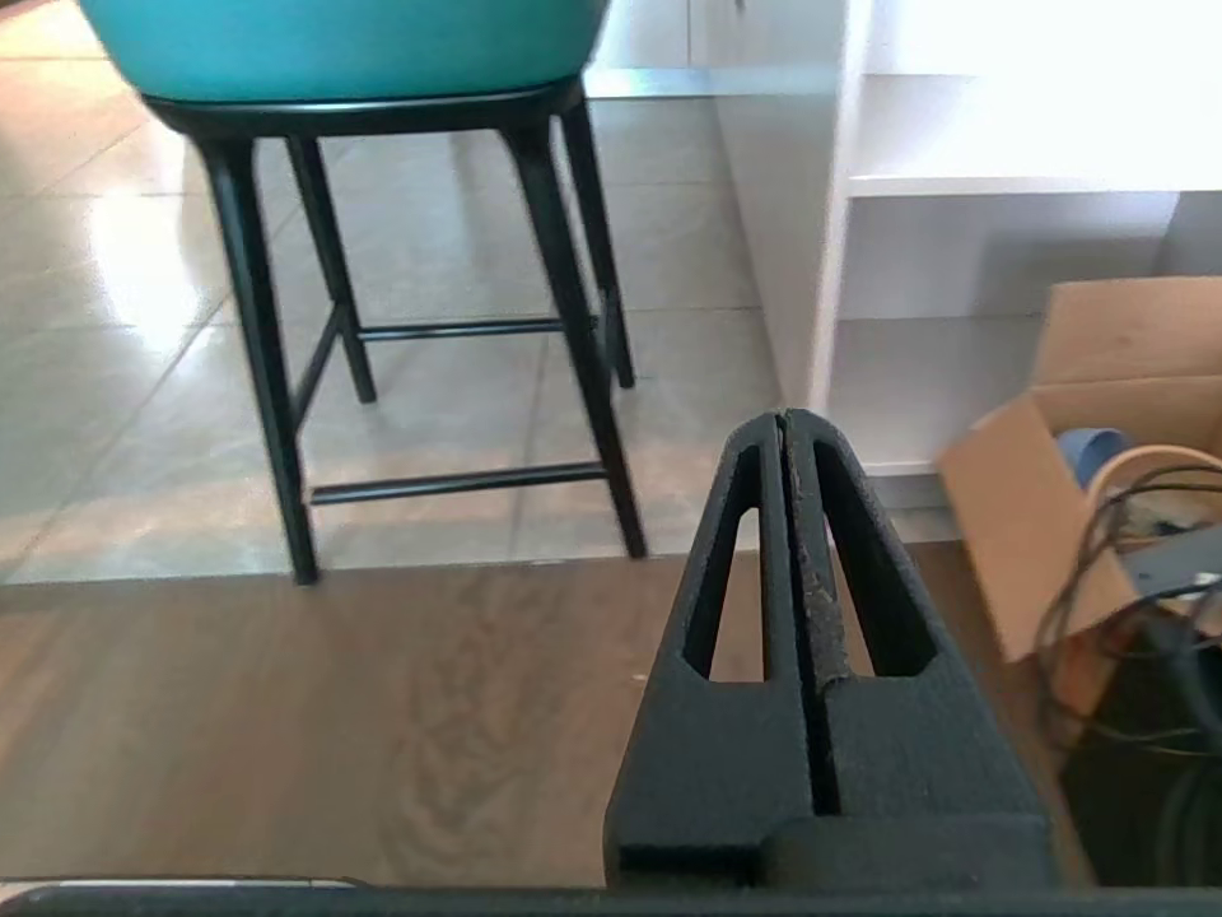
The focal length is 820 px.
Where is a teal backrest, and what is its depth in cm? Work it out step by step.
Location: (199, 49)
Endpoints: (108, 50), (591, 50)
Apparent span = 591 - 108 = 483 px
Physical span ~ 36.4 cm
Distance = focal length * physical span / apparent span = 820 * 36.4 / 483 = 61.8 cm
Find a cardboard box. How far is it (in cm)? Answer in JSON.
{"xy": [1150, 341], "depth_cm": 87.0}
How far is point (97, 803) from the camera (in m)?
0.784
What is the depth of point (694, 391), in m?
1.296
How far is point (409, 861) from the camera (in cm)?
74.4
